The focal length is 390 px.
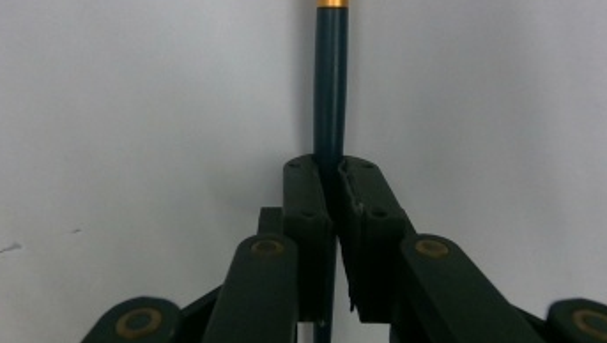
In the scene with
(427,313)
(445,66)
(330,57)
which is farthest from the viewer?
(445,66)

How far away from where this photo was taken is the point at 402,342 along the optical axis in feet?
0.23

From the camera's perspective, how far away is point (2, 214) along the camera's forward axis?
0.324 feet

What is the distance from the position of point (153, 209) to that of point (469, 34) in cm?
9.7

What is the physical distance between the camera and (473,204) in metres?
0.12

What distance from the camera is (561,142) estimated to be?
11.4 centimetres

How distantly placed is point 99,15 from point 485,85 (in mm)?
101

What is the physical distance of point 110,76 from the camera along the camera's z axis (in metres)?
0.09

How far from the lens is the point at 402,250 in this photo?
6.8cm

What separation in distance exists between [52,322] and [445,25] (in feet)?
0.45

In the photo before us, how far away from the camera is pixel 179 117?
0.10 m

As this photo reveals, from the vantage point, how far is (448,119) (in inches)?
4.23

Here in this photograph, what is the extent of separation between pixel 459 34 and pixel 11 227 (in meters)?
0.13

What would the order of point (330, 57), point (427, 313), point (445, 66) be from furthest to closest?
1. point (445, 66)
2. point (330, 57)
3. point (427, 313)

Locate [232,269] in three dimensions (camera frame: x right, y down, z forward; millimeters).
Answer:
(-11, 16, 62)

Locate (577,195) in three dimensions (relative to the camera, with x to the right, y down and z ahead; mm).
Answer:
(84, 7, 119)

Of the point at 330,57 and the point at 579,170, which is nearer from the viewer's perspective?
the point at 330,57

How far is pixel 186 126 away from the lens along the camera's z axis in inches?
3.89

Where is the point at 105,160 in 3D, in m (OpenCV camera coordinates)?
(-0.052, -0.003, 0.098)

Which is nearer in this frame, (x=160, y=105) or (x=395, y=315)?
(x=395, y=315)

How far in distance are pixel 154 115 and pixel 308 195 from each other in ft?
0.16

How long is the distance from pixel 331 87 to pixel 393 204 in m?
0.03
